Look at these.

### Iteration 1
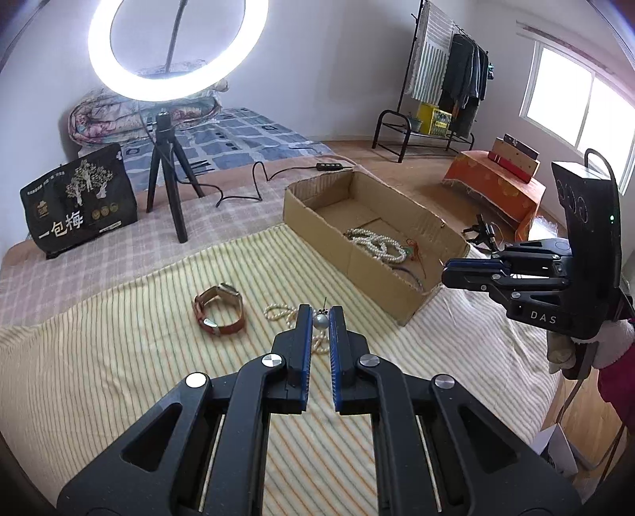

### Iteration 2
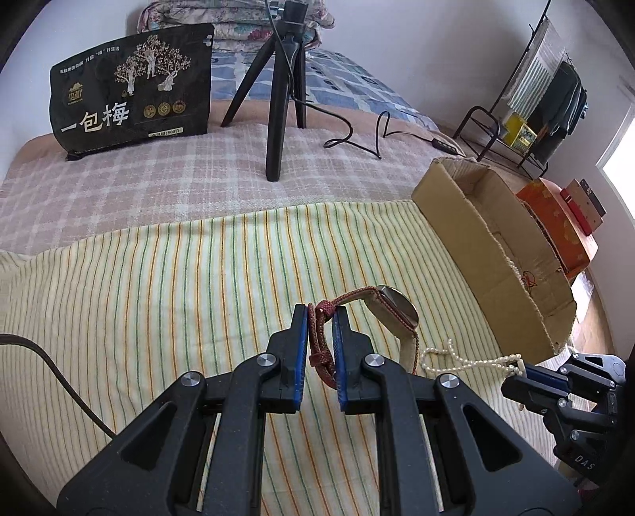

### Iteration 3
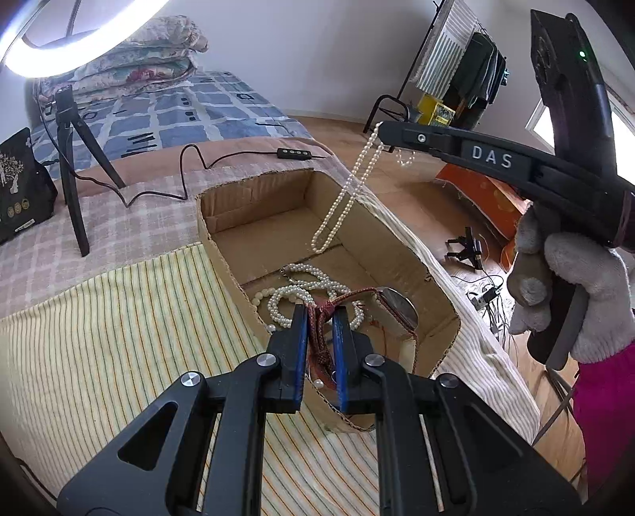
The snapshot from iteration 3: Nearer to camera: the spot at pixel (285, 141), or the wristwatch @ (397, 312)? the wristwatch @ (397, 312)
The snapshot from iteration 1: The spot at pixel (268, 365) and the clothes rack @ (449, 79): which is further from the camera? the clothes rack @ (449, 79)
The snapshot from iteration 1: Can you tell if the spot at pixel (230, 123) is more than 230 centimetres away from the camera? no
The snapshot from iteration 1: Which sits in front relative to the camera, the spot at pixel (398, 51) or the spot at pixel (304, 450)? the spot at pixel (304, 450)
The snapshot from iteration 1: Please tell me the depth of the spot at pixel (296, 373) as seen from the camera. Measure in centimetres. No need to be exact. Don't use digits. seven centimetres
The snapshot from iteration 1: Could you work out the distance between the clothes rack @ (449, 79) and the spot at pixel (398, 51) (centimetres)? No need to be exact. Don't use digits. fifty-two centimetres
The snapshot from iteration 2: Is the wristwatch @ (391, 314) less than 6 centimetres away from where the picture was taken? no
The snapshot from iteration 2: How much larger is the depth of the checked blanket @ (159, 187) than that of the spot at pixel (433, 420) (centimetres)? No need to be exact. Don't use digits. fourteen centimetres
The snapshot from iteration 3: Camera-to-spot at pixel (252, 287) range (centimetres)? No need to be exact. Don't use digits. twenty-three centimetres
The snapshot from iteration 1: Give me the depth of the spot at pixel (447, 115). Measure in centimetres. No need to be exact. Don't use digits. one hundred eighty centimetres
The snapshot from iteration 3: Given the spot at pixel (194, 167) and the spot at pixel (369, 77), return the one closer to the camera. the spot at pixel (194, 167)
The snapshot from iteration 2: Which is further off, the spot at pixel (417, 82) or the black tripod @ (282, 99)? the spot at pixel (417, 82)
